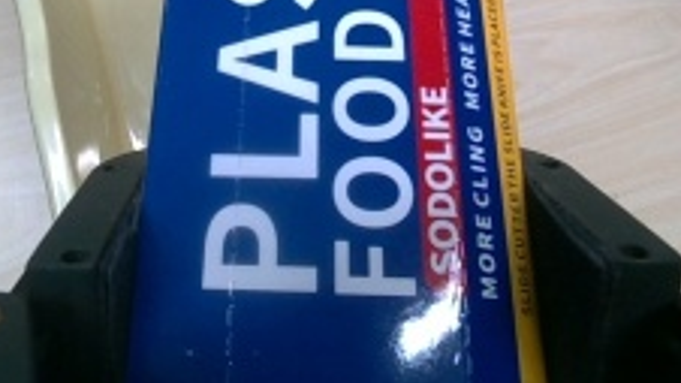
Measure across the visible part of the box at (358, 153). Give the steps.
Actual size ≈ 5.1 cm
Opposite edges: (149, 153), (516, 153)
Size in pixels = 516 - 149 = 367 px
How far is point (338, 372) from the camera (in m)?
0.08
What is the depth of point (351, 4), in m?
0.10
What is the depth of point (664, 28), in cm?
43.5
